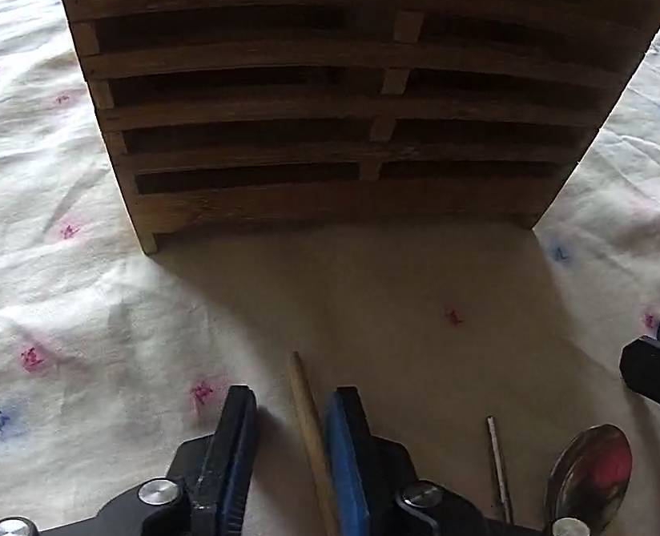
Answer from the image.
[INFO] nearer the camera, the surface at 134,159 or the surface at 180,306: the surface at 134,159
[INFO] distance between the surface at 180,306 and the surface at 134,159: 4 cm
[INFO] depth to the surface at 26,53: 20 cm
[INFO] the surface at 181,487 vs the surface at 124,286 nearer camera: the surface at 181,487
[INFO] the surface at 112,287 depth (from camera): 14 cm
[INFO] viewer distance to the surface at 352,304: 15 cm
